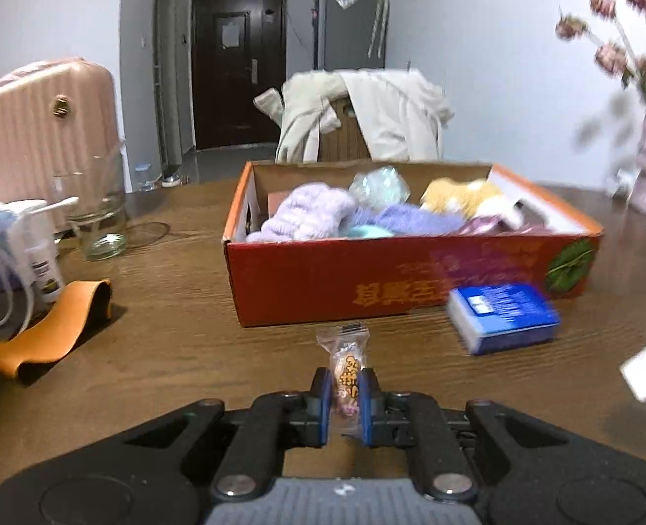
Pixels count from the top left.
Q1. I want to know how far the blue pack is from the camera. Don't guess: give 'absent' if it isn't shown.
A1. 0.238 metres

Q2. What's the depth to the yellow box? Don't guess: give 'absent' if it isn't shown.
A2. absent

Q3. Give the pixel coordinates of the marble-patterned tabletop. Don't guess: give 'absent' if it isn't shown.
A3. absent

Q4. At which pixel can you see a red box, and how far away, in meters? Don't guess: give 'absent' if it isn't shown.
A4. (x=348, y=283), 0.257 metres

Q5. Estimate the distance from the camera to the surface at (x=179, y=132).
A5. 3.770 metres

